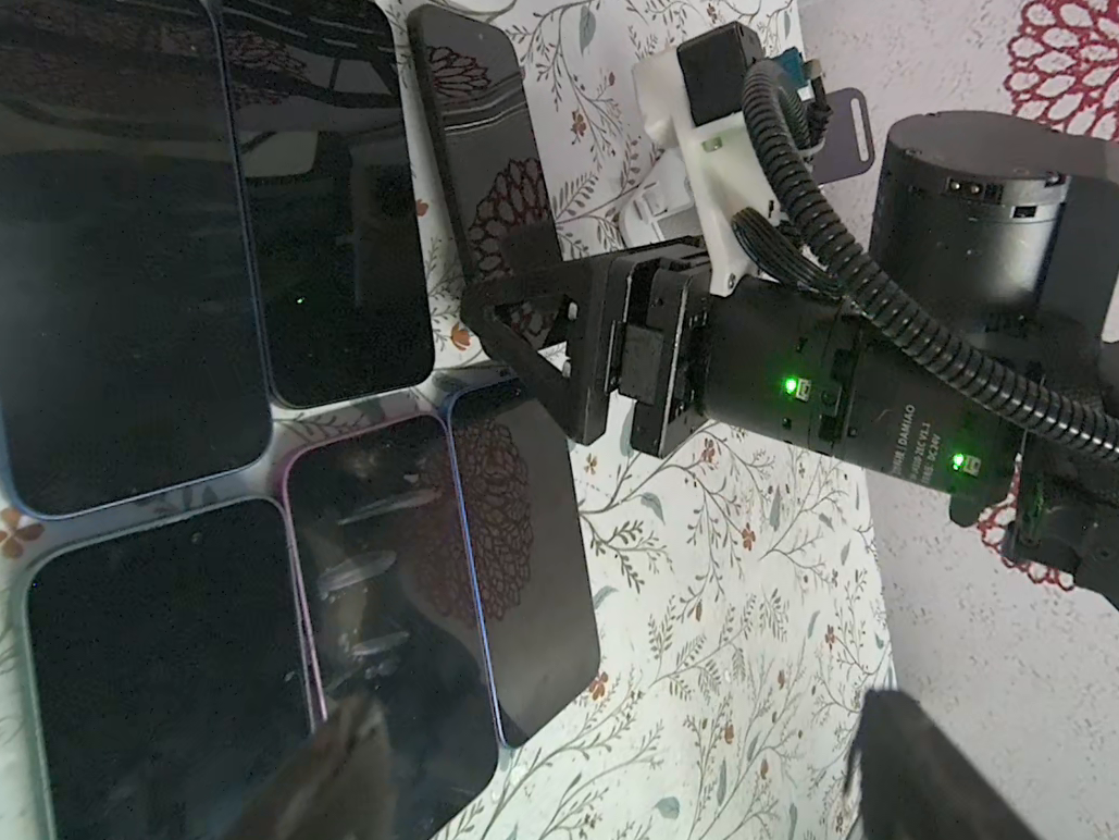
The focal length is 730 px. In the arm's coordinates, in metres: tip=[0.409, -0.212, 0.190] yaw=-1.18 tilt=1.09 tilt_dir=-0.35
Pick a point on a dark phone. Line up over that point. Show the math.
Dark phone: pixel (531, 573)
Going straight down, the gripper lands at: (94, 622)
Offset right in the picture ≈ 0.168 m
Offset up in the picture ≈ 0.002 m
Picture right, in the arm's axes = (cos(yaw), sin(yaw)) = (cos(-1.18), sin(-1.18)) = (0.381, -0.925)
Picture up, in the arm's axes = (-sin(yaw), cos(yaw)) = (0.925, 0.381)
Move = offset right × picture right + offset up × picture up = 0.168 × (0.381, -0.925) + 0.002 × (0.925, 0.381) = (0.066, -0.155) m
Target = tip + move = (0.409, -0.212) + (0.066, -0.155) = (0.475, -0.367) m
Distance to move = √(0.066² + (-0.155)²) = 0.168 m
Lined up already (within 0.02 m)? 0.168 ≥ 0.02, so no
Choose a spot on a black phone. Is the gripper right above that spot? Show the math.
Black phone: pixel (306, 38)
Going straight down, the gripper lands at: (94, 622)
Offset right in the picture ≈ 0.038 m
Offset up in the picture ≈ 0.187 m
Picture right, in the arm's axes = (cos(yaw), sin(yaw)) = (cos(-1.18), sin(-1.18)) = (0.381, -0.925)
Picture up, in the arm's axes = (-sin(yaw), cos(yaw)) = (0.925, 0.381)
Move = offset right × picture right + offset up × picture up = 0.038 × (0.381, -0.925) + 0.187 × (0.925, 0.381) = (0.187, 0.036) m
Target = tip + move = (0.409, -0.212) + (0.187, 0.036) = (0.596, -0.176) m
Distance to move = √(0.187² + 0.036²) = 0.190 m
Lined up (within 0.02 m)? 0.190 ≥ 0.02, so no
